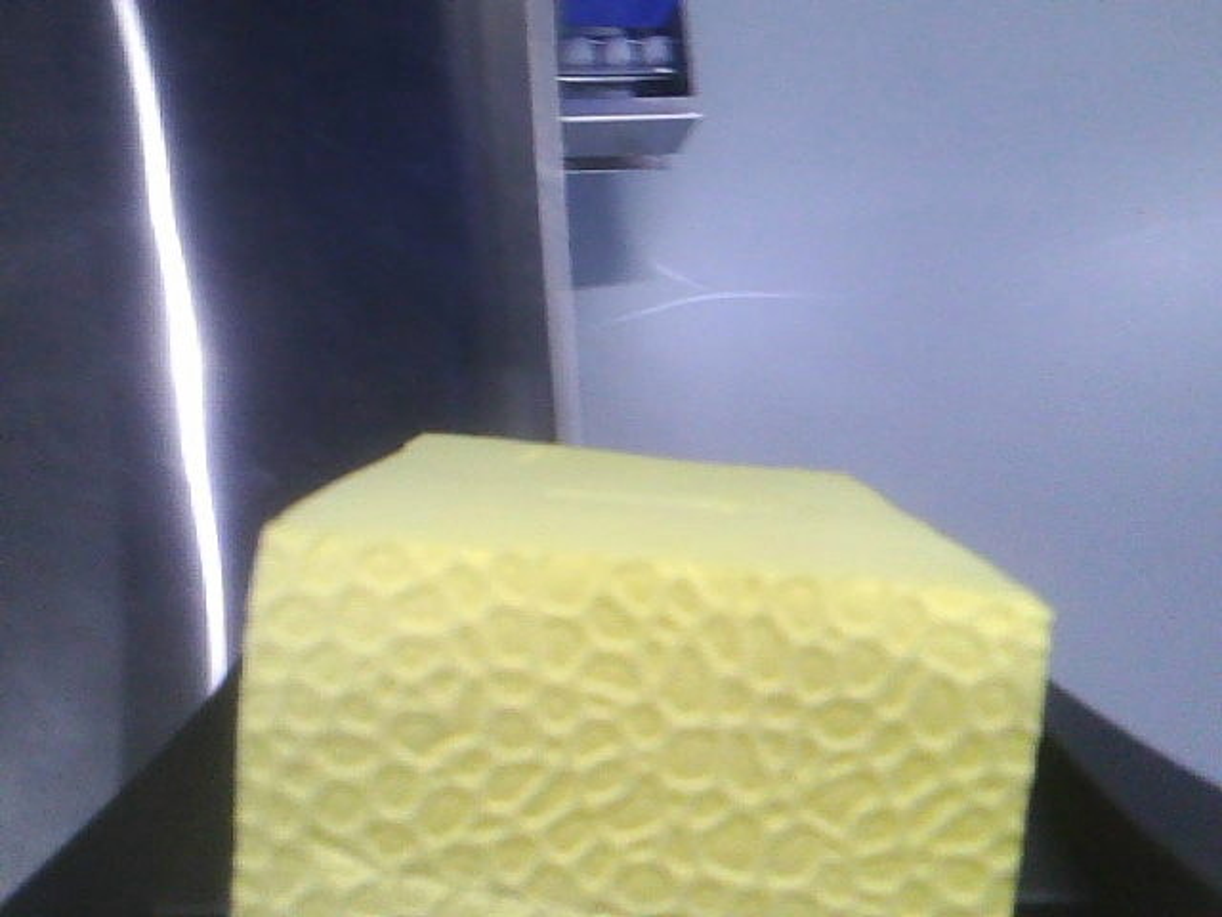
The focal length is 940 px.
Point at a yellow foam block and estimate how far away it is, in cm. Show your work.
Position in the image: (566, 682)
Edge pixels: (245, 676), (1043, 676)
Span in the image = 1043 - 245 = 798 px
Physical span ≈ 6.5 cm
Depth = focal length × physical span / span in the image = 940 × 6.5 / 798 = 7.7 cm
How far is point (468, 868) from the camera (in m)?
0.079
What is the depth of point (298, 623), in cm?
7.6
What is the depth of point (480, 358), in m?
0.266
